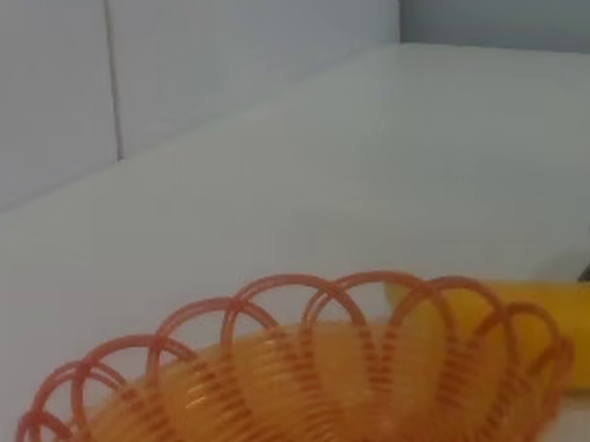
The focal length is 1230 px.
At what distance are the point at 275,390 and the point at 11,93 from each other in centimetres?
29.5

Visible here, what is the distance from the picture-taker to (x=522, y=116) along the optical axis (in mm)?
787

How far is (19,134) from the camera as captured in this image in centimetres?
64.8

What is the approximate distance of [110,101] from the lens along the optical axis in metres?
0.709

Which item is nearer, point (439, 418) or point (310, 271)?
point (439, 418)

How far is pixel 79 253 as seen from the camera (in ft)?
1.944

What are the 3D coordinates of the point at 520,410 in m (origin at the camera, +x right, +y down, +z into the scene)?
(0.066, 0.056, 0.384)

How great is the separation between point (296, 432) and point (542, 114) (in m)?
0.440

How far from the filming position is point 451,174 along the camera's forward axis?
2.243ft

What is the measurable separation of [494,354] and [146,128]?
1.216 feet

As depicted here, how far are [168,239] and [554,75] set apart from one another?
1.260 feet

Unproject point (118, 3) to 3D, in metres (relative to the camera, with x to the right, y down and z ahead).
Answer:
(-0.100, -0.125, 0.694)

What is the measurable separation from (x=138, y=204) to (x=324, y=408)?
0.894 feet

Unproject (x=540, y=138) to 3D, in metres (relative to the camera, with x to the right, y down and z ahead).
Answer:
(0.142, -0.049, 0.742)

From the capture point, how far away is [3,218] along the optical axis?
0.644m

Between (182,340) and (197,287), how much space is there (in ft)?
0.176

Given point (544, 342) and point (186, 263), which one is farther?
point (186, 263)

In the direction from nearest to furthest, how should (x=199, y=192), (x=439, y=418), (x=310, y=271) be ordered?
(x=439, y=418) → (x=310, y=271) → (x=199, y=192)

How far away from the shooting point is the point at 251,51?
830 millimetres

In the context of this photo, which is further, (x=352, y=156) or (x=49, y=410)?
(x=352, y=156)

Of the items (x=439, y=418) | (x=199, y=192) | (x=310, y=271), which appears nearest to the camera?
(x=439, y=418)

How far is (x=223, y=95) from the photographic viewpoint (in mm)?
809

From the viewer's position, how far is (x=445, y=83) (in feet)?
2.867
